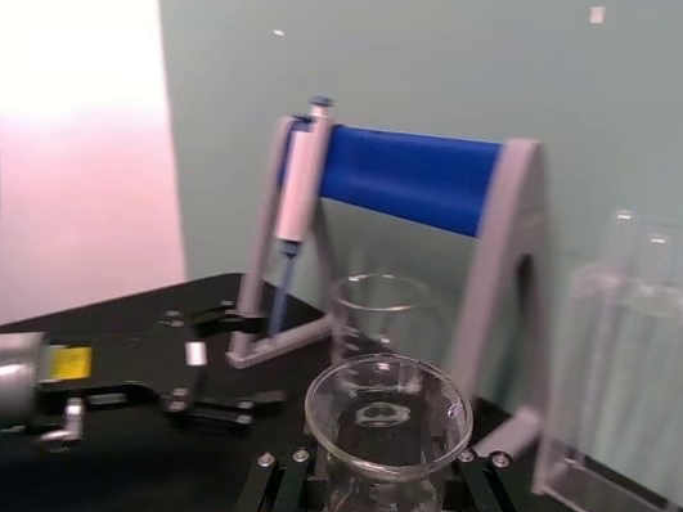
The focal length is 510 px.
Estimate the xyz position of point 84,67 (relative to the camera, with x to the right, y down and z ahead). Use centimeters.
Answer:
(-44.7, -32.8, 88.6)

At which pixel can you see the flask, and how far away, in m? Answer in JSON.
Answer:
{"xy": [389, 412], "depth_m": 0.162}

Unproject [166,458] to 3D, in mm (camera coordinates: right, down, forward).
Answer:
(-149, 173, 434)

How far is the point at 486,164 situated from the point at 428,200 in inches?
2.16

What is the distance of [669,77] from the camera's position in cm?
33.7

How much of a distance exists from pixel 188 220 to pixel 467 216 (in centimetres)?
78.0

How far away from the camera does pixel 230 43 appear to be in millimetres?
775

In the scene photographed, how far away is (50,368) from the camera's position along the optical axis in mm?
316

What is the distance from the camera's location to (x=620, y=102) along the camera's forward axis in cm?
36.5

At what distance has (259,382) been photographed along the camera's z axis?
54.6cm

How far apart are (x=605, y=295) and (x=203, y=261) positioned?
0.813 m

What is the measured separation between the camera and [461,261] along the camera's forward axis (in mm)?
513

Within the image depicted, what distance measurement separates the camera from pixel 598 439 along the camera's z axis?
1.395ft

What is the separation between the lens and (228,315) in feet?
1.269

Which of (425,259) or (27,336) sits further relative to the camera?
(425,259)

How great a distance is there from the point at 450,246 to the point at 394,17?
243 mm

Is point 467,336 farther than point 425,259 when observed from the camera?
No

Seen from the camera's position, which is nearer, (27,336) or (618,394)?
(27,336)
